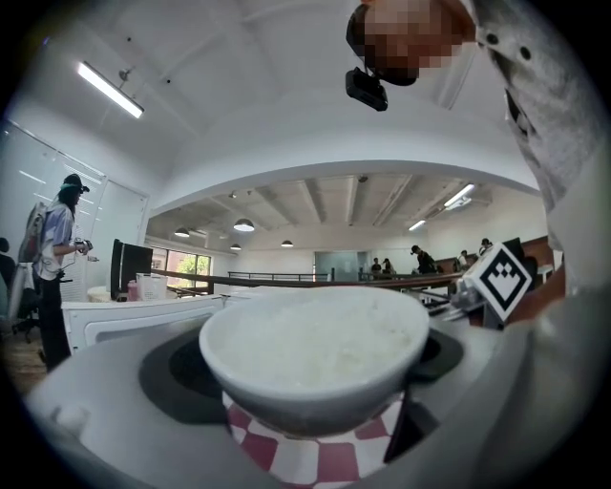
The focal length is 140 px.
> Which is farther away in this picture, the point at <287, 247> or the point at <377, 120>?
the point at <287, 247>
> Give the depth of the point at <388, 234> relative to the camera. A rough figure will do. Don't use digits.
five hundred fifty centimetres
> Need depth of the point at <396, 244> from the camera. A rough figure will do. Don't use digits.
five hundred thirty-seven centimetres
